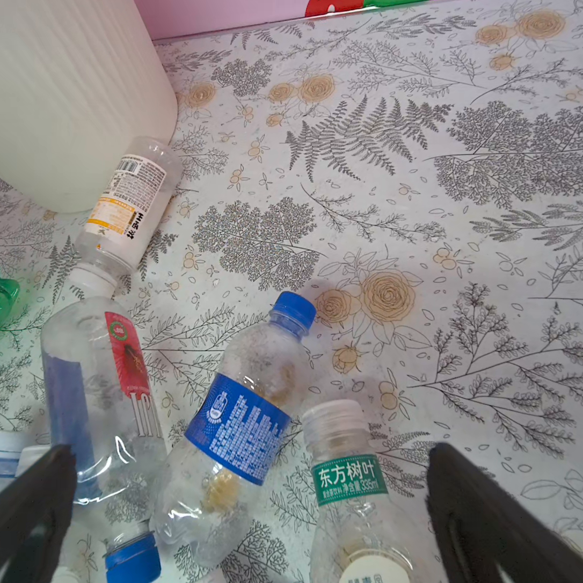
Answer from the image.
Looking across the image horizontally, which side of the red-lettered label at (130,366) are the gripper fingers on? right
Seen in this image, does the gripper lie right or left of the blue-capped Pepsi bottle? right
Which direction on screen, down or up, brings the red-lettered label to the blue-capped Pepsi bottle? down
